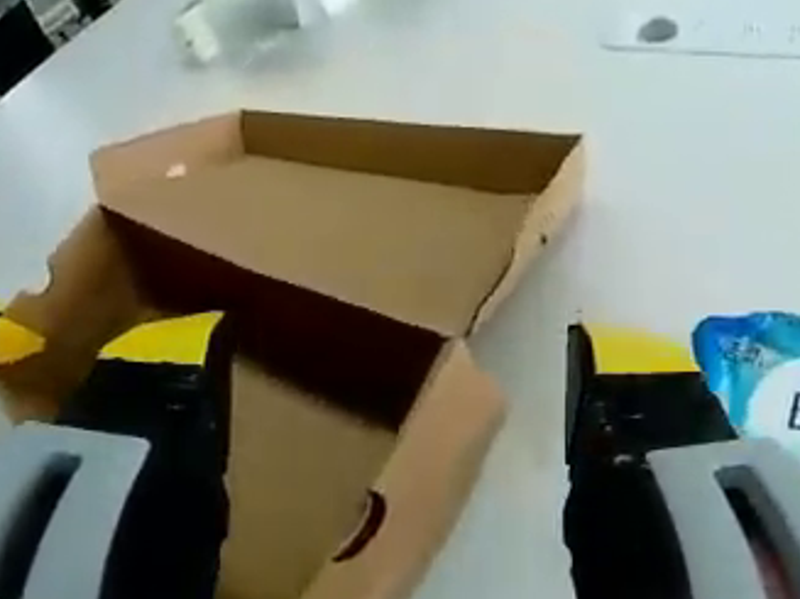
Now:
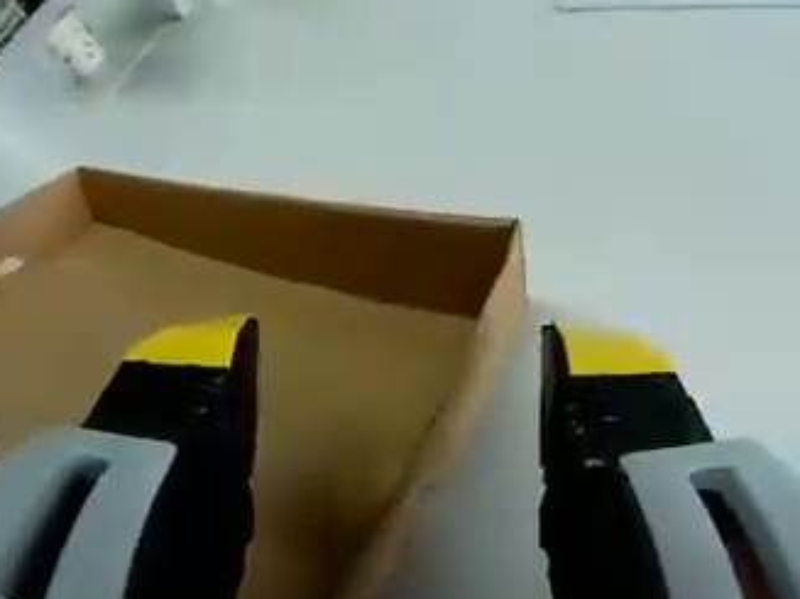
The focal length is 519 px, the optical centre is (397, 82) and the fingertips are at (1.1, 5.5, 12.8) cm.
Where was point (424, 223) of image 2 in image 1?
[509, 136]
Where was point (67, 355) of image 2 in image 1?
[234, 226]
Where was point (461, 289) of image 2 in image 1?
[531, 178]
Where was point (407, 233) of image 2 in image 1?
[494, 143]
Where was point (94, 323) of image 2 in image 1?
[252, 208]
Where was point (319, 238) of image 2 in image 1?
[425, 149]
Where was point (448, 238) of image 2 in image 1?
[527, 145]
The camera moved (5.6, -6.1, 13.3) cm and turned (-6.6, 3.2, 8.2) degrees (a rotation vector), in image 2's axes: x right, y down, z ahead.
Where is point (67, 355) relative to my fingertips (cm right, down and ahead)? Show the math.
In image 1: (234, 226)
Lens distortion: too large to triangulate
Estimated depth ~ 18.1 cm
Right of the camera ~ -15.4 cm
Down from the camera ~ 12.8 cm
From the fingertips = (right, down, depth) - fingertips = (-15.4, 12.8, 18.1) - (1.1, 5.5, 12.8) = (-16.5, 7.3, 5.3) cm
Between the fingers? no
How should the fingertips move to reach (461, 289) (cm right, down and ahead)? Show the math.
In image 1: (531, 178)
Lens distortion: small
Without the rotation = (531, 178) rotated by (6.6, -3.2, -8.2) degrees = (507, 99)
Parallax in y = 99 - 289 = -190 px
Pixels from centre = 99 - 82 = 17 px
Depth = (focal length * move down - pixels from centre * move ahead) / parallax = (519 * (-6.1) - 17 * 13.3) / (-190) = (-3165.9 - 226.1) / (-190) = -3392 / (-190) = 17.9 cm
Right of the camera ~ 2.4 cm
Down from the camera ~ 7.6 cm
From the fingertips = (right, down, depth) - fingertips = (2.4, 7.6, 17.9) - (1.1, 5.5, 12.8) = (1.3, 2.1, 5.1) cm
Between the fingers? no
